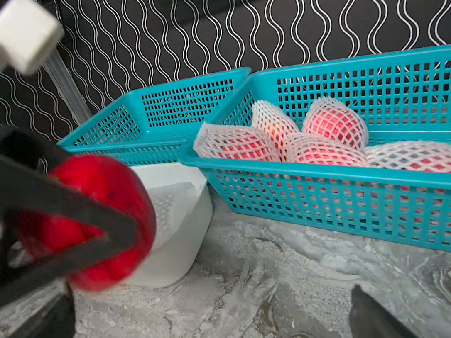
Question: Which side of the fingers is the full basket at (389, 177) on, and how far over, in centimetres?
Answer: 12.9 to the right

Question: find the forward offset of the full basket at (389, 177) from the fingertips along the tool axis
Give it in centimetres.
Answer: 11.7

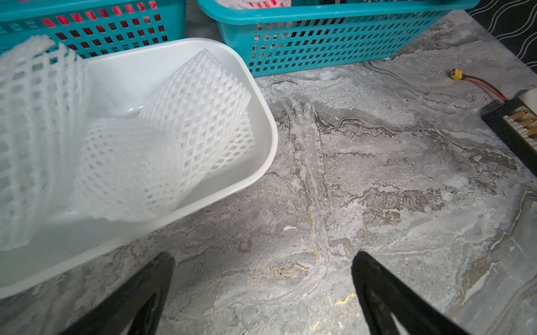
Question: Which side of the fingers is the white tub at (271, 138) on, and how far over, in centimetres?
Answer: 0.7 to the right

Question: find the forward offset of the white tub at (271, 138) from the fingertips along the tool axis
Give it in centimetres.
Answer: 9.6

